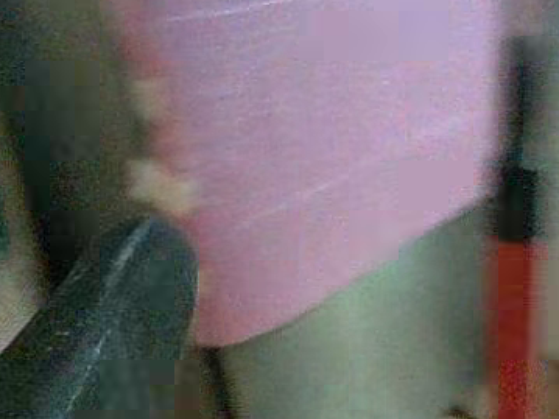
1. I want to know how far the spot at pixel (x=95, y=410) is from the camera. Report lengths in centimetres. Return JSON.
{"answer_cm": 6.7}
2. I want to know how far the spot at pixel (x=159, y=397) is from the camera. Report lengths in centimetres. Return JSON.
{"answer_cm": 8.6}
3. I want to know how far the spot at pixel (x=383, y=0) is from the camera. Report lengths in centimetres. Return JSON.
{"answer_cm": 59.9}
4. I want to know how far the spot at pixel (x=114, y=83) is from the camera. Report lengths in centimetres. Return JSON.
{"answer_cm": 52.1}
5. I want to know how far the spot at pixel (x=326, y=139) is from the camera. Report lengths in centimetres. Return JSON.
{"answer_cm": 60.3}
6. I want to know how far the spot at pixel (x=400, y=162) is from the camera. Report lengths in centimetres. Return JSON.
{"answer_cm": 69.4}
